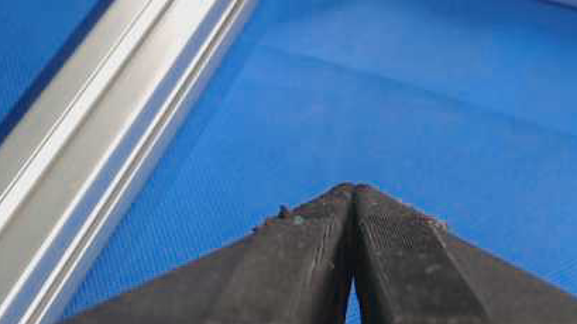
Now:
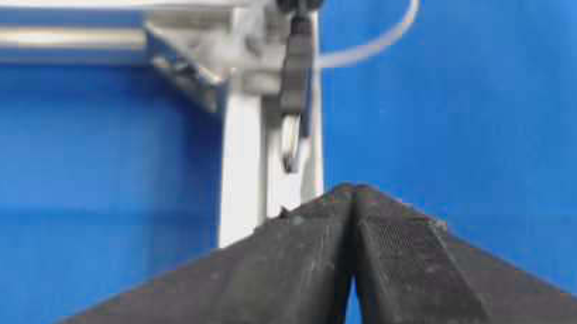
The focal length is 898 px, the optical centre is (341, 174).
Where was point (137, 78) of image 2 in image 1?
out of view
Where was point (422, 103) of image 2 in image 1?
out of view
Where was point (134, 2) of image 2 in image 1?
out of view
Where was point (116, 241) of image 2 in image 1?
out of view
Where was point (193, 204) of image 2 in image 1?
out of view
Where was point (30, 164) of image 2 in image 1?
out of view
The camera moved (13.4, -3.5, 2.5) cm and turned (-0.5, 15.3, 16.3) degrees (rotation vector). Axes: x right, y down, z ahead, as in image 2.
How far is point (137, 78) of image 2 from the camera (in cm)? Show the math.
Same point in image 1: out of view, so can't triangulate
Depth by eye ≈ 32.4 cm
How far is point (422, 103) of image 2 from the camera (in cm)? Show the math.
Same point in image 1: out of view, so can't triangulate
Depth by eye ≈ 32.7 cm
